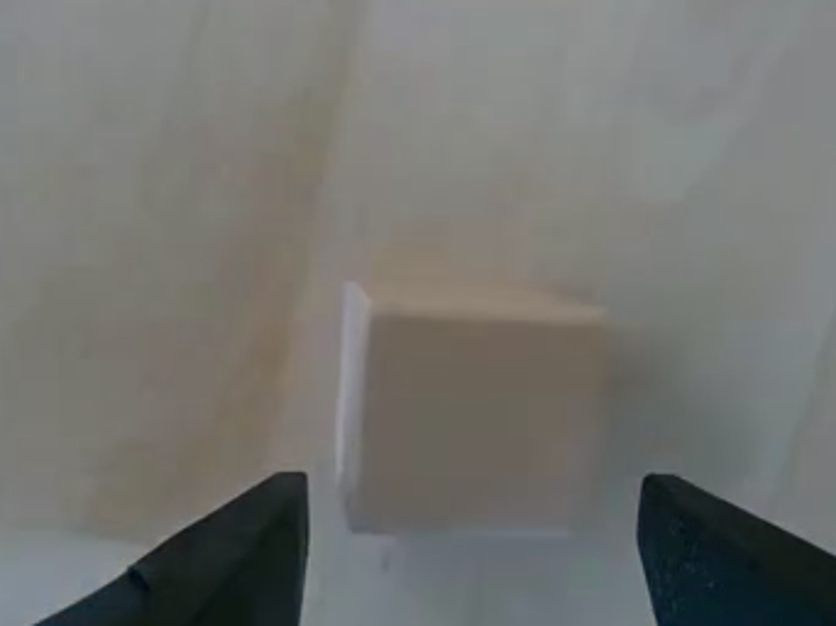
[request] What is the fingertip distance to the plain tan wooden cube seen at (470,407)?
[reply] 1.6 cm.
